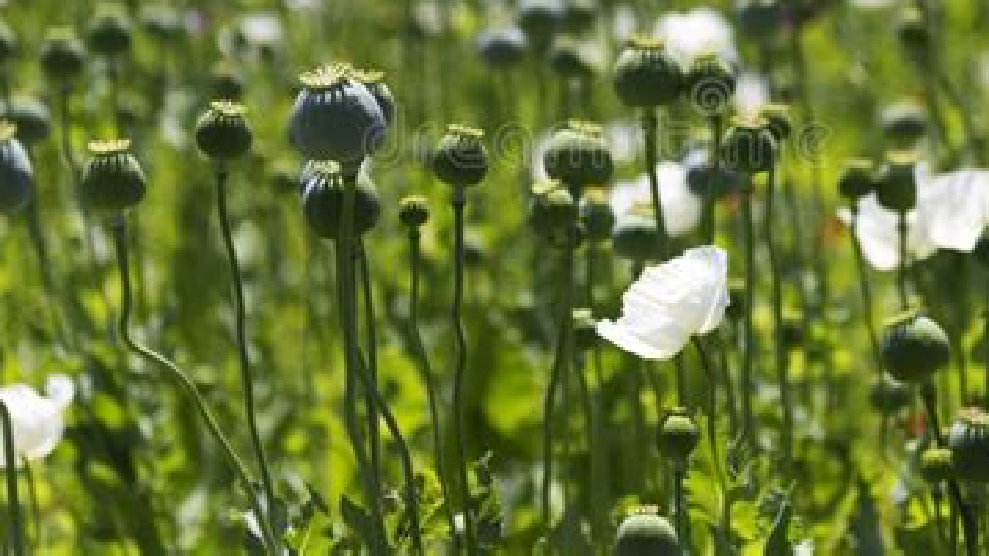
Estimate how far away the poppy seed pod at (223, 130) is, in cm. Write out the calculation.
Edges: (223, 99), (223, 161)
Actual size ~ 2.7 cm
Size in pixels = 161 - 99 = 62 px
Focal length ~ 5070 px
Depth = focal length * actual size / size in pixels = 5070 * 2.7 / 62 = 220.8 cm
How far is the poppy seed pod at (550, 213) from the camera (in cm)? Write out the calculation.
Edges: (554, 181), (554, 244)
Actual size ~ 2.9 cm
Size in pixels = 244 - 181 = 63 px
Depth = focal length * actual size / size in pixels = 5070 * 2.9 / 63 = 233.4 cm
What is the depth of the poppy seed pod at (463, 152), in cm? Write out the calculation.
Edges: (459, 124), (459, 189)
Actual size ~ 2.9 cm
Size in pixels = 189 - 124 = 65 px
Depth = focal length * actual size / size in pixels = 5070 * 2.9 / 65 = 226.2 cm
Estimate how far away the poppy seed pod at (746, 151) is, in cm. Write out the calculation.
Edges: (721, 147), (777, 147)
Actual size ~ 2.6 cm
Size in pixels = 777 - 721 = 56 px
Depth = focal length * actual size / size in pixels = 5070 * 2.6 / 56 = 235.4 cm
